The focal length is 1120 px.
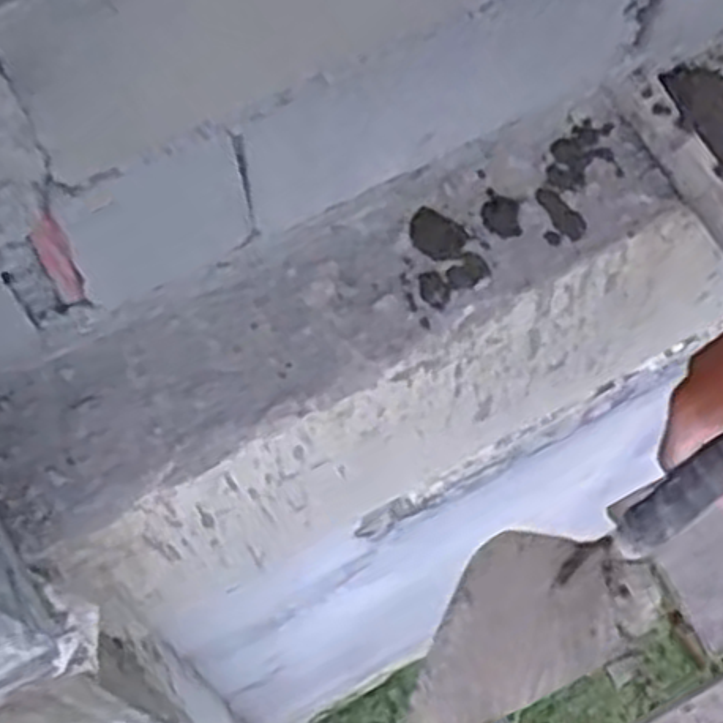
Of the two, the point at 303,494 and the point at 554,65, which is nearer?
the point at 554,65

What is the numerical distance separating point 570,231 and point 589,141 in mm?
97

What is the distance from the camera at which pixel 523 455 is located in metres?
2.059

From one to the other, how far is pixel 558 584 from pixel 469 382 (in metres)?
0.481

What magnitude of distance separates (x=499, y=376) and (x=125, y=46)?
0.557m

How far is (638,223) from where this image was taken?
3.448ft

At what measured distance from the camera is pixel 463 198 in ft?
3.484

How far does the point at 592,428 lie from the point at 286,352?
1.251 metres

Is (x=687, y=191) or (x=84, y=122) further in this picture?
(x=687, y=191)

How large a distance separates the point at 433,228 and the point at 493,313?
97 millimetres

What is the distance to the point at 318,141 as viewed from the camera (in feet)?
3.013

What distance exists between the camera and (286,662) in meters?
2.363

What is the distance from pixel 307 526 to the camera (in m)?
1.242

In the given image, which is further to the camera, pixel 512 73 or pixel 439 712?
pixel 512 73

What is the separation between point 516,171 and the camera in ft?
3.519

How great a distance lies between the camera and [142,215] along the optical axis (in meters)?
0.885

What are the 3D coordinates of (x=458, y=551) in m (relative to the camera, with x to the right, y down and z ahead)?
(0.200, 0.391, 2.275)

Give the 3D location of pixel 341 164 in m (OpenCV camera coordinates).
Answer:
(-0.016, -0.167, 0.965)

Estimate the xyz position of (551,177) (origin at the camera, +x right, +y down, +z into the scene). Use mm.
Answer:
(181, -174, 1064)

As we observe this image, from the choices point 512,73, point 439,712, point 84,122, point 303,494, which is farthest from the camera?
point 303,494

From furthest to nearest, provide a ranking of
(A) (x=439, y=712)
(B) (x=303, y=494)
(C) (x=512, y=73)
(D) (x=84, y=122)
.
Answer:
(B) (x=303, y=494) → (C) (x=512, y=73) → (D) (x=84, y=122) → (A) (x=439, y=712)

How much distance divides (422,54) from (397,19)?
0.053 metres

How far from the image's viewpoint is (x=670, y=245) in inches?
43.18
